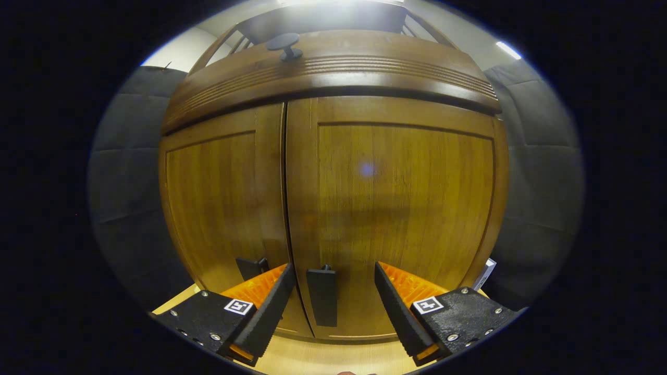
The camera is separated from the spot at pixel [263, 292] by 88 mm.
The spot at pixel [371, 286] sits 162 mm from the camera.
From the lens, the spot at pixel [309, 305] is about 179 mm away.
From the spot at pixel [428, 186] to the spot at pixel [441, 192] it is 17 mm.
The distance between the lens and the spot at pixel [441, 192] is 133 mm.
